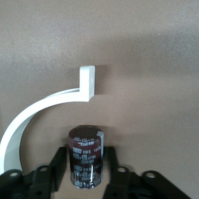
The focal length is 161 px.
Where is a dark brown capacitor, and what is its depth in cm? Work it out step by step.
Location: (86, 156)
Edge pixels: (85, 125), (85, 188)
Size in pixels = 188 − 125 = 63 px
True size ≈ 5.4 cm
Depth = focal length × true size ÷ size in pixels = 161 × 5.4 ÷ 63 = 13.8 cm
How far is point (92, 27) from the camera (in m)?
0.126
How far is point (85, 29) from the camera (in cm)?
12.7
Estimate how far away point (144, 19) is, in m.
0.120
